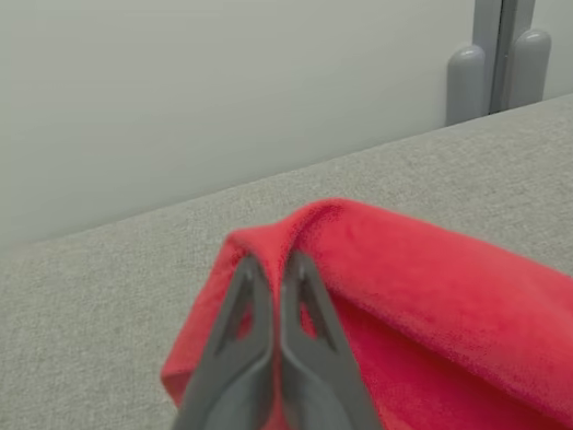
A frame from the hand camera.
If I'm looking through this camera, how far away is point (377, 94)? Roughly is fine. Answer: The depth is 58 centimeters.
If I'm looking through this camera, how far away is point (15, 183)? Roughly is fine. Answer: The depth is 59 centimeters.
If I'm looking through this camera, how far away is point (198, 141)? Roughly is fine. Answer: The depth is 58 centimeters.
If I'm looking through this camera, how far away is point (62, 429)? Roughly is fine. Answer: The depth is 21 centimeters.
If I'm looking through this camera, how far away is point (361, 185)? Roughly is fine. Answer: The depth is 28 centimeters.
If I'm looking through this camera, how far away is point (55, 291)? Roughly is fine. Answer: The depth is 28 centimeters.
